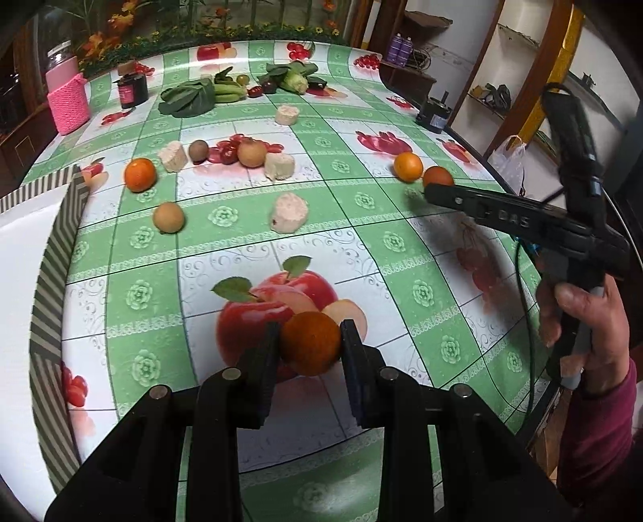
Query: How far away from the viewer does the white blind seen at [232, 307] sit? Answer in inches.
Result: I can't see the white blind here.
Query: How far do you reckon point [197, 223] is from the desk seen at [402, 281]? Answer in inches.
Result: 6.4 inches
